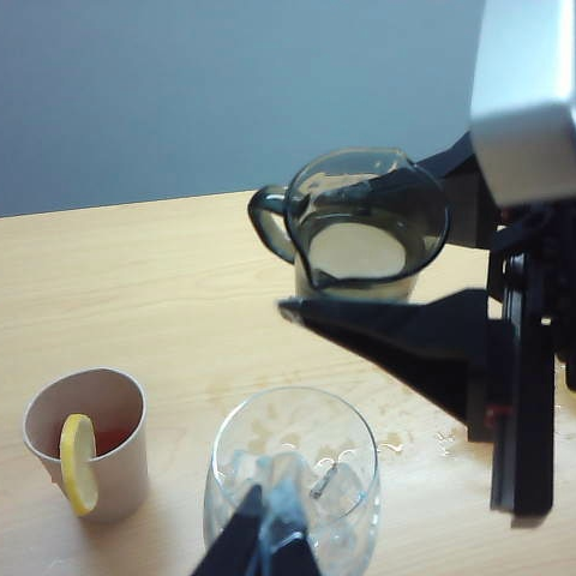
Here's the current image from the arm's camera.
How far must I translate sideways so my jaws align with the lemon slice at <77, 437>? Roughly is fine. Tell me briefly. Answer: 0.13 m to the left, more or less.
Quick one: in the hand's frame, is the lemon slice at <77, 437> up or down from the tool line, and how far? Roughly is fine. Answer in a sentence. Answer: Shift 0.14 m down.
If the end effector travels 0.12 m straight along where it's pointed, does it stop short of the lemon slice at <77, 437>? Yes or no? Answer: yes
